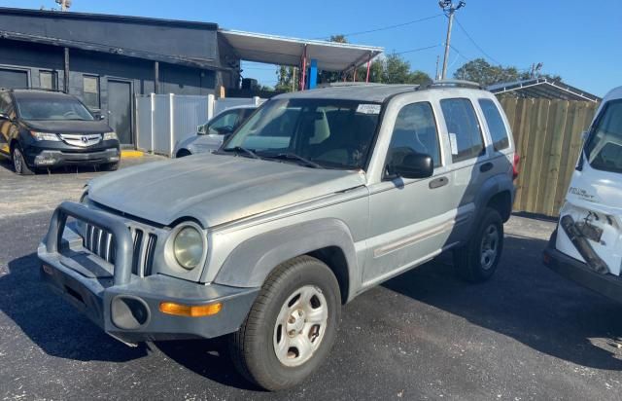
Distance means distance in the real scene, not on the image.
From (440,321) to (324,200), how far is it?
176 centimetres

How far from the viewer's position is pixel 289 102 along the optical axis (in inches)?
182

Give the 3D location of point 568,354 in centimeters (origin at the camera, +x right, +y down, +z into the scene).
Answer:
(196, 118, 378)

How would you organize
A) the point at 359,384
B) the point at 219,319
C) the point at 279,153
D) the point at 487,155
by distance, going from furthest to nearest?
1. the point at 487,155
2. the point at 279,153
3. the point at 359,384
4. the point at 219,319

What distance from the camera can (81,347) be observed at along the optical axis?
3.50 meters

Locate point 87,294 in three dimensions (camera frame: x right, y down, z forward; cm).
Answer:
(-125, 52, 277)

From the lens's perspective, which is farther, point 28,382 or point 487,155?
point 487,155

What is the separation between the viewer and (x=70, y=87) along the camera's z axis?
1592 centimetres

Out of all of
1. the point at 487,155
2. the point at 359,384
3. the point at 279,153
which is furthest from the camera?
the point at 487,155

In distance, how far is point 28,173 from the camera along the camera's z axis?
34.4ft

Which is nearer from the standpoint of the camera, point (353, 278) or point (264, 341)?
point (264, 341)

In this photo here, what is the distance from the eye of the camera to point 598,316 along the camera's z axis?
4551 millimetres

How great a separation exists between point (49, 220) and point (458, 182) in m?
5.47

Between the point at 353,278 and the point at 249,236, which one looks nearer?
the point at 249,236

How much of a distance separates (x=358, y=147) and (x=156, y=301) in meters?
1.91

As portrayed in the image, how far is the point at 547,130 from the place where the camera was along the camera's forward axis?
8.51 meters

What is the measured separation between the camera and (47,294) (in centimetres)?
435

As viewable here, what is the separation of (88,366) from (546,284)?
180 inches

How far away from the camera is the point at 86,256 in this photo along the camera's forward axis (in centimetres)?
318

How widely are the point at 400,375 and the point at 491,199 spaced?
2599mm

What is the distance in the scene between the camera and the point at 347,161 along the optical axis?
12.2 ft

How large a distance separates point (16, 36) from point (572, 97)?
16.1m

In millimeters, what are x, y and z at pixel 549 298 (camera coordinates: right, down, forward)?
(2406, 985, 4988)
